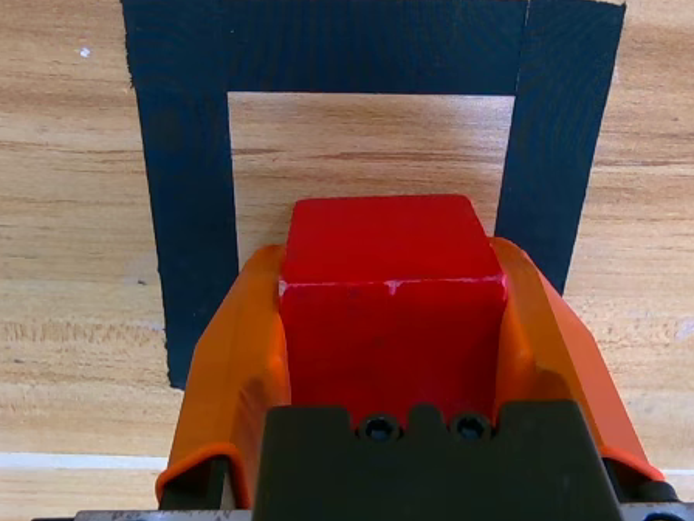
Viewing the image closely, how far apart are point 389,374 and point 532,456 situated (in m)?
0.044

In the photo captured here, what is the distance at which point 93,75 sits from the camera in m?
0.128

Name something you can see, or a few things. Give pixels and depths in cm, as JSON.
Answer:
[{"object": "smooth matt red cube", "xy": [386, 303], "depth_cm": 10.6}]

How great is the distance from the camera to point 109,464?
0.185 meters

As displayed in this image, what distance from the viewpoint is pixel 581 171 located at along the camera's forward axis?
0.456 feet

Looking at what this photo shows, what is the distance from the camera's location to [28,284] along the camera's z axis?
0.506 ft

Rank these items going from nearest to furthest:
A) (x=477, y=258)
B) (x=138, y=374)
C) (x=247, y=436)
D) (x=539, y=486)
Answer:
(x=539, y=486) → (x=247, y=436) → (x=477, y=258) → (x=138, y=374)

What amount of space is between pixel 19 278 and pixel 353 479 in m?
0.120

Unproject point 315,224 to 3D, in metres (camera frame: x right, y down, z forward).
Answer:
(-0.007, -0.008, 0.127)

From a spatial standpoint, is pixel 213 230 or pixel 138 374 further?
pixel 138 374

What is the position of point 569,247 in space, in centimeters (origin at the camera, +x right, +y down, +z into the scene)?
(5.4, -0.3, 14.8)

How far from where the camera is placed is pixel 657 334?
6.34 inches

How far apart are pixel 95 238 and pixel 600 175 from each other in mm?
121

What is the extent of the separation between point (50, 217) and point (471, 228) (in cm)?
9.9

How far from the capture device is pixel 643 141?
13.5 centimetres

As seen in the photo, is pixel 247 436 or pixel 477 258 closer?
pixel 247 436

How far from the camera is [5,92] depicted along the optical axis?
0.427 feet

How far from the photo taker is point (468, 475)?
0.230 ft
